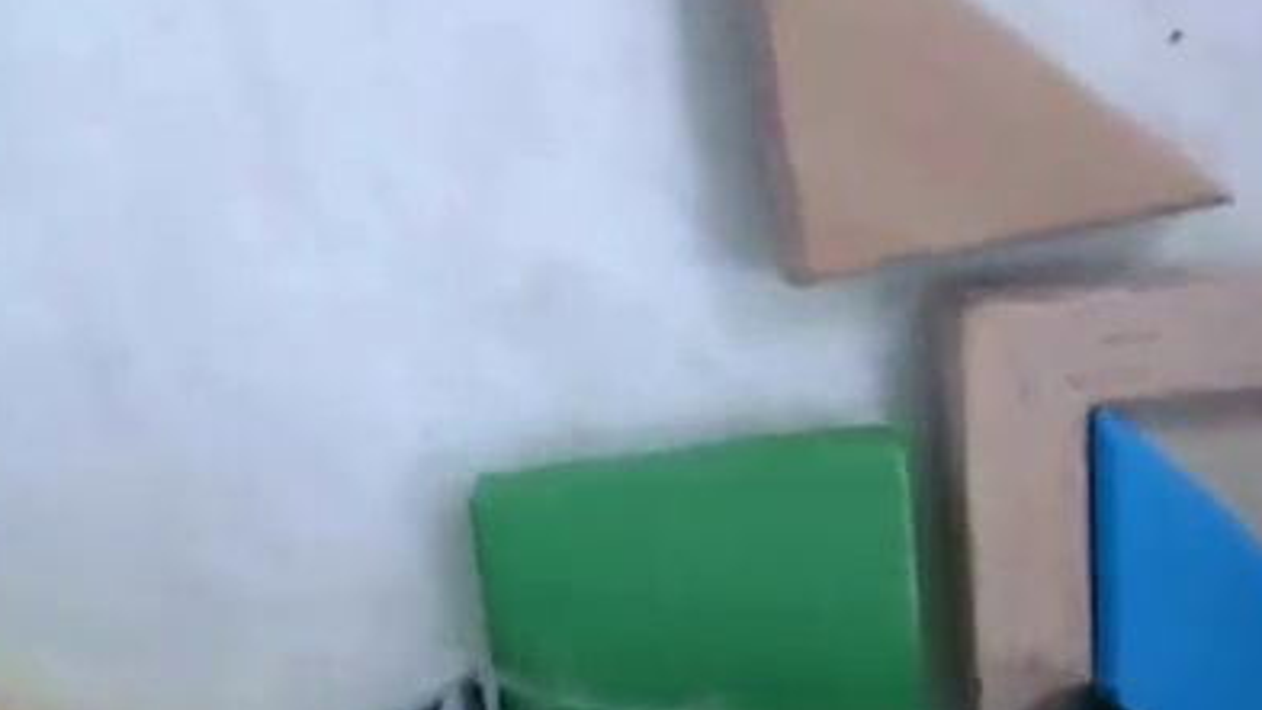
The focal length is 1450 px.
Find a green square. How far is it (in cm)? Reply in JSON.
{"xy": [701, 599], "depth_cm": 11.6}
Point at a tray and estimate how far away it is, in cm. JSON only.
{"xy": [1009, 390], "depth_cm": 11.7}
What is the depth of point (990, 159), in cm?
10.8
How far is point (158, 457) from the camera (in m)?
0.12
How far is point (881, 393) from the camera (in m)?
0.12
